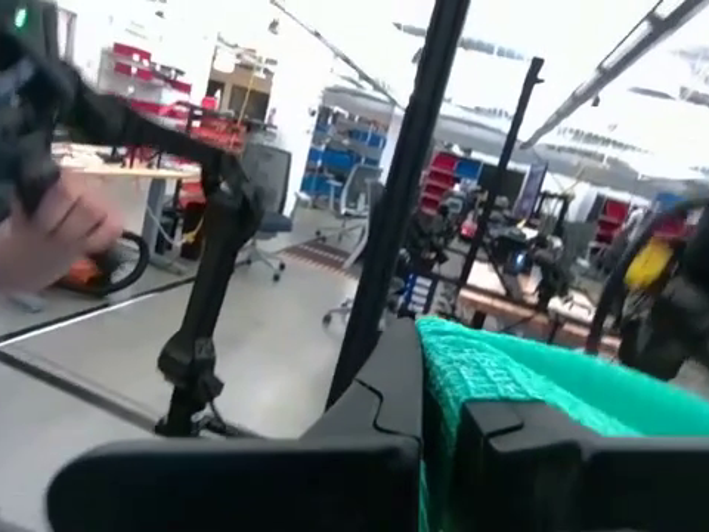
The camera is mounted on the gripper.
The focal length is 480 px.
depth to point (182, 231): 419 centimetres
further back: point (306, 232) or point (229, 350): Point (306, 232)
camera-to-point (525, 319) distance: 212 centimetres
camera depth of point (271, 423): 232 centimetres
